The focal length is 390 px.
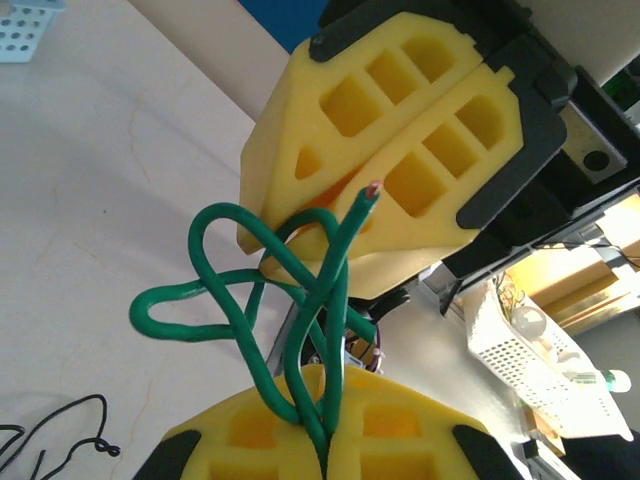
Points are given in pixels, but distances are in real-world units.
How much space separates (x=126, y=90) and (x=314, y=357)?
0.421 m

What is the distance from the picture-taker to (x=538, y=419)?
75.4 centimetres

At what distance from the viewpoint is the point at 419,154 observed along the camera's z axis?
0.076 m

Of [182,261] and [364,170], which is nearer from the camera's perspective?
[364,170]

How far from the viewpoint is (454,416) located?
67 millimetres

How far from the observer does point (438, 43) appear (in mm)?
84

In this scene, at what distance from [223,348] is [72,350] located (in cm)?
13.3

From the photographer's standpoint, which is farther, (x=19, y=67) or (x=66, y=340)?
(x=19, y=67)

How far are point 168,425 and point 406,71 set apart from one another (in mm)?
324

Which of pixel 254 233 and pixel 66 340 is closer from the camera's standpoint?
pixel 254 233

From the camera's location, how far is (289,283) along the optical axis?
80 millimetres

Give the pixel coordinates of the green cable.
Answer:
(342, 262)

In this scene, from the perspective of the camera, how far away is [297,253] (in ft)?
0.228

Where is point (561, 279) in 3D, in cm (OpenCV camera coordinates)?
(57.5, 9.6, 93.1)

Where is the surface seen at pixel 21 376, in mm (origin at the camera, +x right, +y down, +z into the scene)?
(-202, 93, 263)

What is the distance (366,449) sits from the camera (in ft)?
0.193

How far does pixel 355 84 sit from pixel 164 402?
32.0 centimetres

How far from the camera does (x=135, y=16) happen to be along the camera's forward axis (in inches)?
25.43
